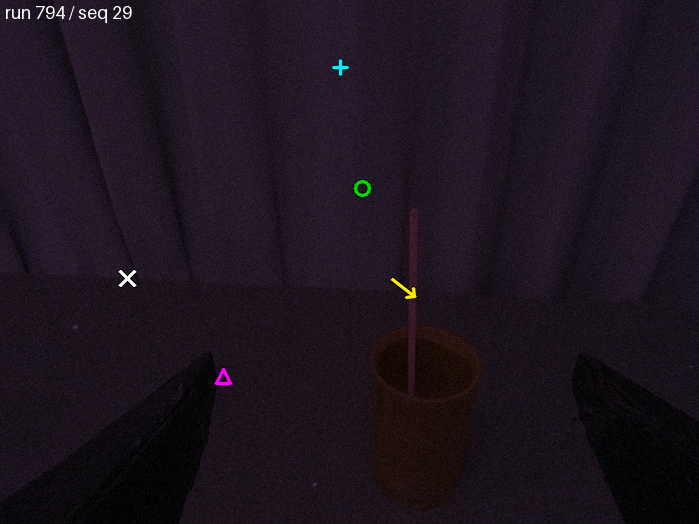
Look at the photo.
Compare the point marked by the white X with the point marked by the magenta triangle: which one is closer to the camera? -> point marked by the magenta triangle
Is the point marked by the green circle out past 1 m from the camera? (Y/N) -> N
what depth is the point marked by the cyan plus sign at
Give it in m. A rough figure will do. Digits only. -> 0.50
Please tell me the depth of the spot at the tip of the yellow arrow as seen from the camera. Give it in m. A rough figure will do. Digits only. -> 0.35
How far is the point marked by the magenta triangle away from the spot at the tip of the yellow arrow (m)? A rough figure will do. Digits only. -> 0.26
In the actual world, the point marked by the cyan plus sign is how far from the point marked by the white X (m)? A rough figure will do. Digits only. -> 0.44
